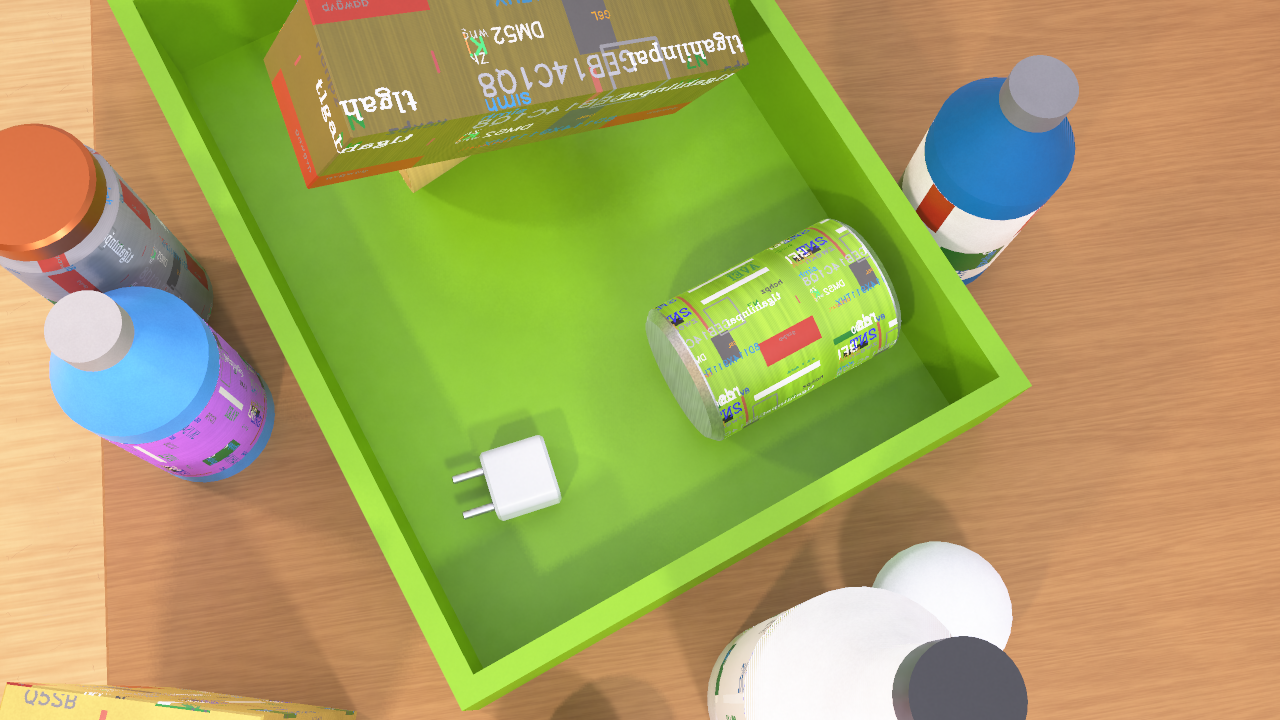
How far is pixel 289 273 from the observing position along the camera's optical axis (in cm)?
63.0

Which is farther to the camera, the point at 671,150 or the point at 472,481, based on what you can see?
the point at 671,150

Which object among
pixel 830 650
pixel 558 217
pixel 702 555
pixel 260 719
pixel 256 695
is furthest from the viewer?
pixel 558 217

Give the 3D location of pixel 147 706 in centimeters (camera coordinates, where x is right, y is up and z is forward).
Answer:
(-17.3, -12.1, 41.0)

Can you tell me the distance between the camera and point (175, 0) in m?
0.608

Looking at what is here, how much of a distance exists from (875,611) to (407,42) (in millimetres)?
289

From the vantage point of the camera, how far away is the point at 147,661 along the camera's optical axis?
0.575m

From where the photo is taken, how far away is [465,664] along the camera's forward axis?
0.507 metres

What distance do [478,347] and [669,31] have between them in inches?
7.60

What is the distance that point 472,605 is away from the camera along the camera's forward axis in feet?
1.919

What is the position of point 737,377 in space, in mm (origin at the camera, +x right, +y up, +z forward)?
(46, -8, 551)

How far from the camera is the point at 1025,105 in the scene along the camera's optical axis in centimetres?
49.3

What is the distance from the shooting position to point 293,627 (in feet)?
1.908

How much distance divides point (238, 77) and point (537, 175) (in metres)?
0.180

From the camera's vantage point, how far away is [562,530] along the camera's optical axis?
0.597 metres

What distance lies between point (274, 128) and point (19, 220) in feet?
0.655

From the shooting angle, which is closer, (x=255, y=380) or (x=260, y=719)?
(x=260, y=719)
